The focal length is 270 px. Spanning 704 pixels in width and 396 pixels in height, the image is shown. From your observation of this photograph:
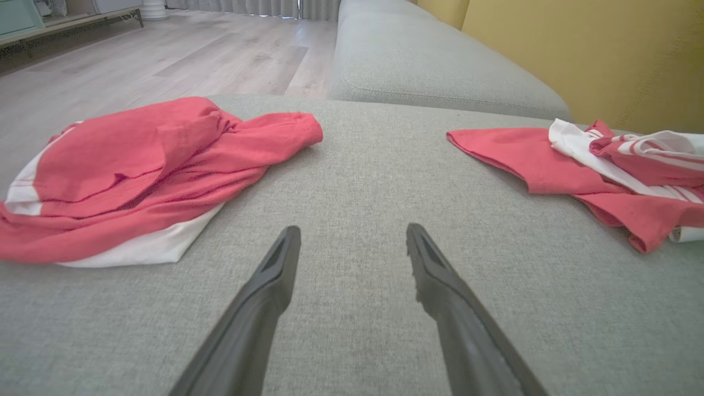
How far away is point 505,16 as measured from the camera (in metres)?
0.972

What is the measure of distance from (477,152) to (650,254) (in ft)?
0.515

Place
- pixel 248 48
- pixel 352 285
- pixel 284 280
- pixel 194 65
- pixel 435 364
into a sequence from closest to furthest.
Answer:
pixel 284 280, pixel 435 364, pixel 352 285, pixel 194 65, pixel 248 48

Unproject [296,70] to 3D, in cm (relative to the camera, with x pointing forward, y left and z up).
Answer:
(164.8, 33.7, 85.8)

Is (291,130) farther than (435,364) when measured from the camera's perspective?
Yes

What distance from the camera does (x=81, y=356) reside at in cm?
12.9

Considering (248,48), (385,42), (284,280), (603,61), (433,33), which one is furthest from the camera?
(248,48)

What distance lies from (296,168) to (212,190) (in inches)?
2.89

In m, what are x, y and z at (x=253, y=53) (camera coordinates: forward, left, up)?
(1.853, 0.685, 1.091)

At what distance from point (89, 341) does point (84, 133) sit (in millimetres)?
164

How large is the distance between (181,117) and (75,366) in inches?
7.55

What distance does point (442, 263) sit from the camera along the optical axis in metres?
0.083

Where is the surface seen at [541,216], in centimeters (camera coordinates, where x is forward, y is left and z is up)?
(21.4, -15.4, -0.6)

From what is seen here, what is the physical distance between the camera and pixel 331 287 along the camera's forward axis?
163 millimetres

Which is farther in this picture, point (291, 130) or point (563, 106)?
point (563, 106)

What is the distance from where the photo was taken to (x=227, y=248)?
6.94 inches

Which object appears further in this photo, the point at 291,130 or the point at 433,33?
the point at 433,33

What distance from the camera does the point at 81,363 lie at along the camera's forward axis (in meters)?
0.127

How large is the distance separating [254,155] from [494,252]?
0.196 meters

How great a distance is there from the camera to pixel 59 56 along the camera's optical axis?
155.6 cm

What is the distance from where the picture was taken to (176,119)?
23.3cm

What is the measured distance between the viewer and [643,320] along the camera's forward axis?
15.8cm

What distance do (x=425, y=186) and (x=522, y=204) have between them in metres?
0.082
